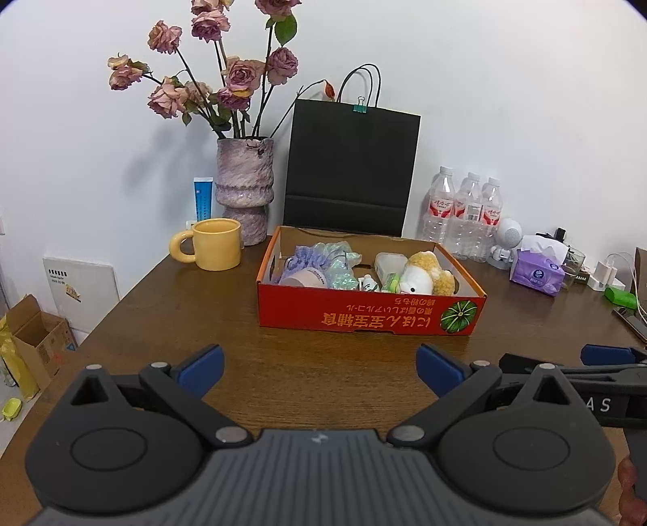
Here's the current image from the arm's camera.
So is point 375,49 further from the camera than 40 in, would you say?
No
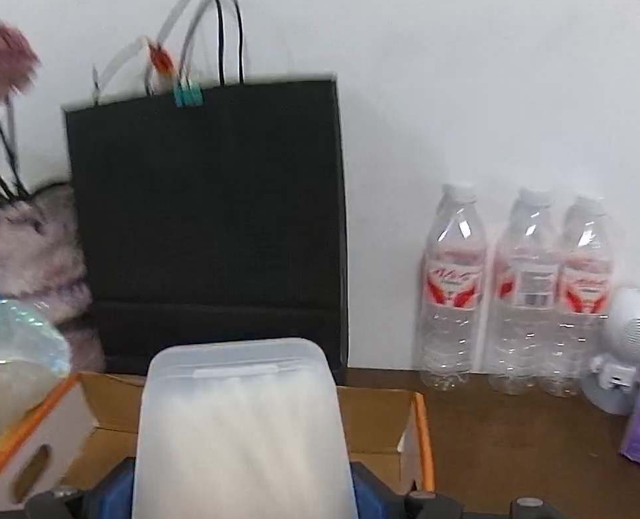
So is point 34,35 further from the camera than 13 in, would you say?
Yes
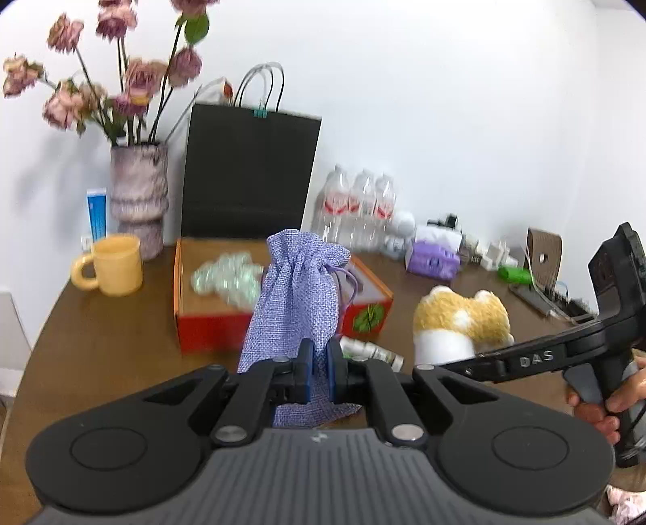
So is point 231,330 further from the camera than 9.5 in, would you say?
Yes
